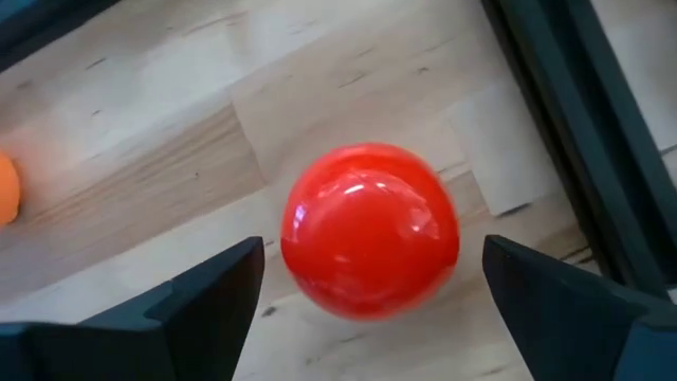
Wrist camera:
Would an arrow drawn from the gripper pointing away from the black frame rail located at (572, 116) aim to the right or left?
left
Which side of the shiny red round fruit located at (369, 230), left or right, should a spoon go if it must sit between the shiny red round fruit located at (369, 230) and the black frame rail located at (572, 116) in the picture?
right
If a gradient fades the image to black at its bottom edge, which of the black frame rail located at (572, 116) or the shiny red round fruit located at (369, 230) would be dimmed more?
the shiny red round fruit
